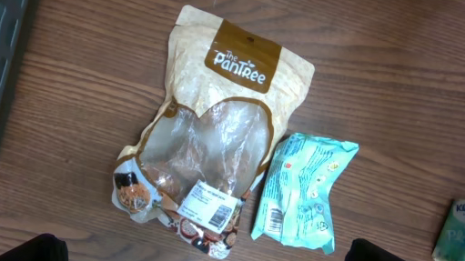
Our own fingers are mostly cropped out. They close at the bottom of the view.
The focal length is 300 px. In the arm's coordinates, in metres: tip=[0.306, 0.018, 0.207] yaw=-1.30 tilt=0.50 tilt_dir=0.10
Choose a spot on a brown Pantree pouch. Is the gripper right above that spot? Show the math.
Brown Pantree pouch: at (187, 174)
Going straight down, the gripper lands at: (184, 190)
Gap right in the picture ~ 0.003 m
Gap up in the picture ~ 0.016 m
Picture right, in the arm's axes = (cos(yaw), sin(yaw)) = (cos(-1.30), sin(-1.30)) = (0.267, -0.964)
Picture up, in the arm's axes = (-sin(yaw), cos(yaw)) = (0.964, 0.267)
Move = gap right * picture right + gap up * picture up = 0.003 * (0.267, -0.964) + 0.016 * (0.964, 0.267) = (0.016, 0.001) m
New position = tip + move = (0.306, 0.018) + (0.016, 0.001) = (0.322, 0.019) m
Distance to move = sqrt(0.016**2 + 0.001**2) = 0.016 m
Lined up (within 0.02 m)? 0.016 < 0.02, so yes
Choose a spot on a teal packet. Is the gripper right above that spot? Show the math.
Teal packet: at (313, 158)
Going straight down, the gripper lands at: (184, 190)
Gap right in the picture ~ 0.124 m
Gap up in the picture ~ 0.032 m
Picture right, in the arm's axes = (cos(yaw), sin(yaw)) = (cos(-1.30), sin(-1.30)) = (0.267, -0.964)
Picture up, in the arm's axes = (-sin(yaw), cos(yaw)) = (0.964, 0.267)
Move = gap right * picture right + gap up * picture up = 0.124 * (0.267, -0.964) + 0.032 * (0.964, 0.267) = (0.064, -0.111) m
New position = tip + move = (0.306, 0.018) + (0.064, -0.111) = (0.370, -0.093) m
Distance to move = sqrt(0.064**2 + (-0.111)**2) = 0.128 m
Lined up (within 0.02 m)? 0.128 >= 0.02, so no
